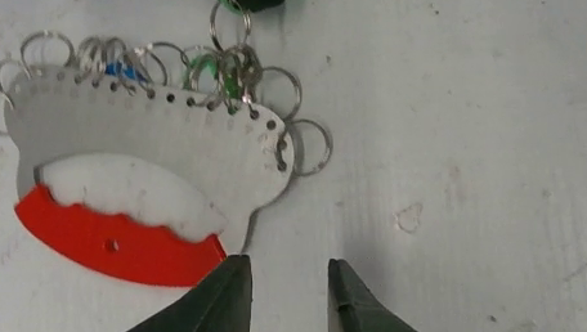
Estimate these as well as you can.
Estimate depth: pixel (135, 237). Answer in cm. Just the number.

25

Tell me which of pixel (488, 72) and pixel (94, 201) sits nearer to the lens.

pixel (488, 72)

Range to pixel (281, 165)? Answer in cm. Just the number.

24

pixel (292, 58) further than 50 centimetres from cam

no

How far does the camera sit from pixel (249, 157)? Answer in cm. Just the number.

24

If you stretched a string from pixel (249, 157) straight to pixel (488, 72), how long would it be? Answer in cm. Just the number.

10

Check whether the distance from the camera to pixel (209, 59) is below 10 centimetres.

no

